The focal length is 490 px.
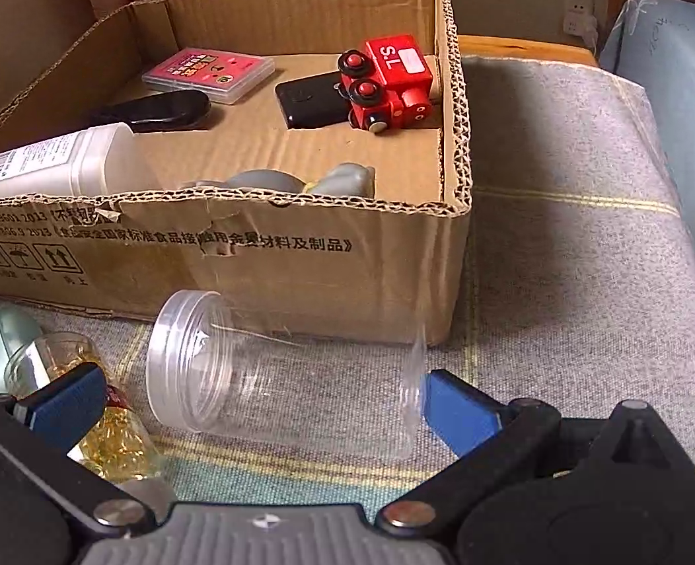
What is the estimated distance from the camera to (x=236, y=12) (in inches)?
12.78

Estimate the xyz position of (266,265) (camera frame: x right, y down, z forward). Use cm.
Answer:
(-2.8, -0.6, 16.7)

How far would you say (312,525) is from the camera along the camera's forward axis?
0.057 m

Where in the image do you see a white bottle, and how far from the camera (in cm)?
[59, 167], 17.3 cm

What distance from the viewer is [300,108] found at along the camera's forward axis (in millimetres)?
278

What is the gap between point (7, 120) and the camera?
0.225m

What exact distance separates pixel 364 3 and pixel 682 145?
63.2 cm

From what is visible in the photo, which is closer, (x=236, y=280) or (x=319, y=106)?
(x=236, y=280)

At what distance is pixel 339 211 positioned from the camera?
0.471ft

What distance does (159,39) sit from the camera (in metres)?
0.343

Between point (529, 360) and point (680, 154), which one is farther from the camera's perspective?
point (680, 154)

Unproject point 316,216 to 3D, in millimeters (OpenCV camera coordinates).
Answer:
(-9, -20, 146)

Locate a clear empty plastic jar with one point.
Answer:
(283, 378)

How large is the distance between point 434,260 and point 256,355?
0.090 m

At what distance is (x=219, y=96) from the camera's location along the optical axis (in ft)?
0.982

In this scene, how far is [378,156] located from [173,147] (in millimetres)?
121

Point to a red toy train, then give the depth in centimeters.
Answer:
[386,81], 24.7 centimeters

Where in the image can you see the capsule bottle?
[111, 431]

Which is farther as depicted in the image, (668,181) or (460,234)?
(668,181)

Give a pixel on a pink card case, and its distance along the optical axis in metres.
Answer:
(211, 71), 0.316 metres

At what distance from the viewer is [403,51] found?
0.254 meters

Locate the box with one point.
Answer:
(217, 253)
